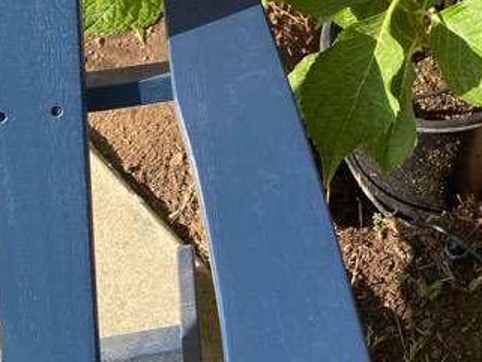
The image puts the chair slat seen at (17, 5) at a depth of 1.51 m.
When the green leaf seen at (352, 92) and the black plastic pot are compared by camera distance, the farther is the black plastic pot.
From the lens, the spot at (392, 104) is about 1.79 m away.
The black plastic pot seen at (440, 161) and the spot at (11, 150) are 0.72 m apart.
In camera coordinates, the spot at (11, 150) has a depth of 1.55 m.
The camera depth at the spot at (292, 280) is 1.44 m.
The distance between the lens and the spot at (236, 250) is 1.45 m.
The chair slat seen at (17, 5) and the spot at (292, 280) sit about 0.34 m from each other.
